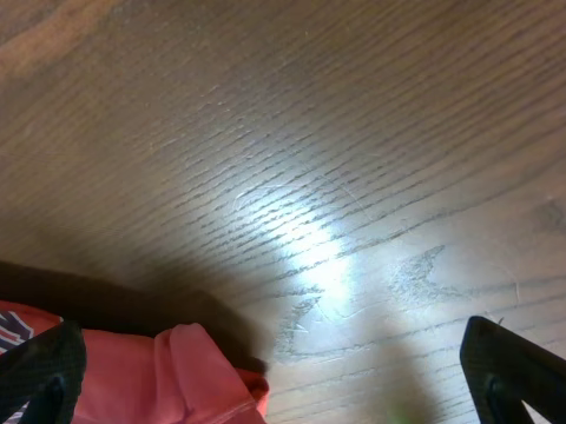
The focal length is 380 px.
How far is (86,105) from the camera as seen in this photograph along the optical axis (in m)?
0.189

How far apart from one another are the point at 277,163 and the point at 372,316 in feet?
0.370

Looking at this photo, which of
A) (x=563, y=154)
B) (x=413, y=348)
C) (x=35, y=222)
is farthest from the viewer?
(x=413, y=348)

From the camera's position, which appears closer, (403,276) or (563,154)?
(563,154)

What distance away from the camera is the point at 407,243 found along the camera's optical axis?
21.3cm

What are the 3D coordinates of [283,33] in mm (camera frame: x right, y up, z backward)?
(0, 80, -171)

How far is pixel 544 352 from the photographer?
75mm

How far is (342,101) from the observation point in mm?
183

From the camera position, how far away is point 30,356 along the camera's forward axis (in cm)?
7.3

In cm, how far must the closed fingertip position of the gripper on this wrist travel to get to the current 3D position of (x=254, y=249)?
12.7

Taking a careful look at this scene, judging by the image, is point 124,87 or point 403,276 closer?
point 124,87

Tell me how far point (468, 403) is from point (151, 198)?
0.248m

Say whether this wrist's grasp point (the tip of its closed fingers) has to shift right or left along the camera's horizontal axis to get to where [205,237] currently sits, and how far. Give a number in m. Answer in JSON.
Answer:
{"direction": "left", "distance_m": 0.041}

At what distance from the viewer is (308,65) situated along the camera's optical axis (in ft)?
0.578

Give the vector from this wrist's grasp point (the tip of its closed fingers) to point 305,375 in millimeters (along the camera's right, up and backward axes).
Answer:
(19, -77, -166)

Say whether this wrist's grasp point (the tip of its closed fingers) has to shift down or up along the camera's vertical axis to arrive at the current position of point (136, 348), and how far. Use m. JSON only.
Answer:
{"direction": "down", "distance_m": 0.047}

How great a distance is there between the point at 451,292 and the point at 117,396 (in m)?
0.199

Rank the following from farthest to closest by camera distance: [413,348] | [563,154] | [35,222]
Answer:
[413,348], [35,222], [563,154]

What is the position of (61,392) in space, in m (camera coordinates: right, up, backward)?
(-0.050, -0.041, -0.084)

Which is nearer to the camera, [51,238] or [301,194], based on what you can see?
[301,194]

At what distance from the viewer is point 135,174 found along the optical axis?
0.204 meters

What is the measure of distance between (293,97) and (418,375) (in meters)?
0.197

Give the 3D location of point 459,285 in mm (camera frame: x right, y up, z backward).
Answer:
(101, -42, -223)

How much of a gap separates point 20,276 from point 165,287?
96 millimetres

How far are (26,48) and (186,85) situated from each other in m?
0.080

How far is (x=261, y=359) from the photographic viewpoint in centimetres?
25.7

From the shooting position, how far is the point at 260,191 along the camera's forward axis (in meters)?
0.205
